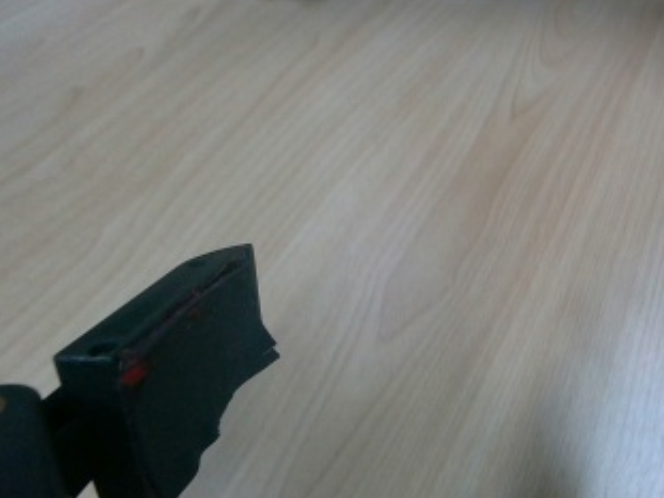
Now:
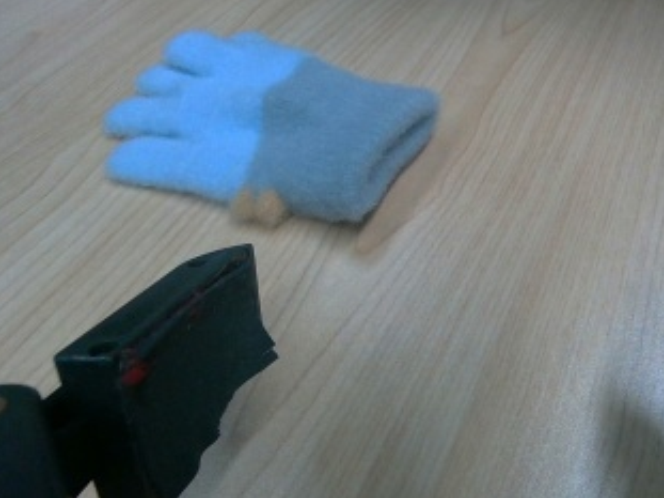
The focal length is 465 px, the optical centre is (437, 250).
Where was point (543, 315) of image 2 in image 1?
[540, 407]
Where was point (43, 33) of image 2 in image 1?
[86, 89]
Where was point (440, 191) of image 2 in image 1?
[454, 281]
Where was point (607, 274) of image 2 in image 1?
[595, 371]
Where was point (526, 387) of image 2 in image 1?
[523, 474]
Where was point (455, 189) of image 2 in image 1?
[467, 279]
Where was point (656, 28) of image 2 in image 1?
[651, 119]
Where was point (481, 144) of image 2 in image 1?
[490, 234]
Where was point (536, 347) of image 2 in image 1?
[533, 437]
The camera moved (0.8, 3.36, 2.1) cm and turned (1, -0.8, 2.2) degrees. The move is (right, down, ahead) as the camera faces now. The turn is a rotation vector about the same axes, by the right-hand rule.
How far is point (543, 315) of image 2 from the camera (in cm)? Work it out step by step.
Same point in image 1: (540, 407)
Lens distortion: small
With the camera's turn undone = (540, 407) rotated by (-1, 0.8, -2.2) degrees = (554, 412)
Shift in y = 412 − 315 = 97 px
Pixels from centre = 412 − 250 = 162 px
Depth = (focal length × move down − pixels from centre × move ahead) ÷ shift = (465 × 3.36 − 162 × 2.1) ÷ 97 = (1562.4 − 340.2) ÷ 97 = 1222.2 ÷ 97 = 12.6 cm
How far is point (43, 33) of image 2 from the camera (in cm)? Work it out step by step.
Same point in image 1: (86, 89)
Lens distortion: small
With the camera's turn undone = (86, 89) rotated by (-1, 0.8, -2.2) degrees = (92, 113)
Shift in y = 113 − 33 = 80 px
Pixels from centre = 113 − 250 = -137 px
Depth = (focal length × move down − pixels from centre × move ahead) ÷ shift = (465 × 3.36 − (-137) × 2.1) ÷ 80 = (1562.4 − (-287.7)) ÷ 80 = 1850.1 ÷ 80 = 23.1 cm
